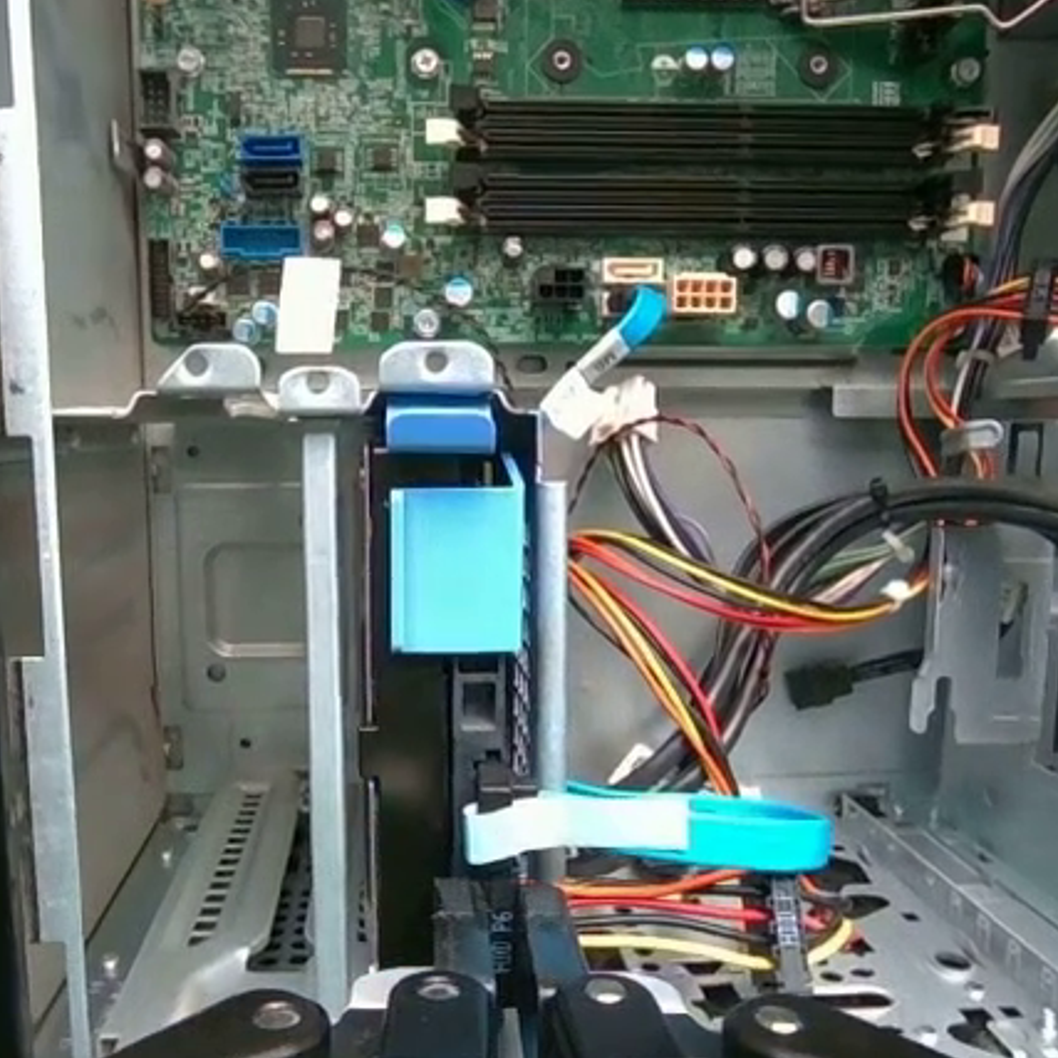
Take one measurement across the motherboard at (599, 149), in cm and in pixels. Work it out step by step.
Physical span ≈ 23.6 cm
Edges: (139, 149), (982, 149)
Apparent span = 982 - 139 = 843 px
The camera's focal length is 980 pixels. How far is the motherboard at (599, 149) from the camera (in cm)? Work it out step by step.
Distance from the camera = focal length · physical span / apparent span = 980 · 23.6 / 843 = 27.4 cm
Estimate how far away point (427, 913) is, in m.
0.166
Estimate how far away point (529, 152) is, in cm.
27.6
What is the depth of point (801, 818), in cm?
16.6
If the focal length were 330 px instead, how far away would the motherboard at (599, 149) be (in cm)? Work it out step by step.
Distance from the camera = focal length · physical span / apparent span = 330 · 23.6 / 843 = 9.2 cm
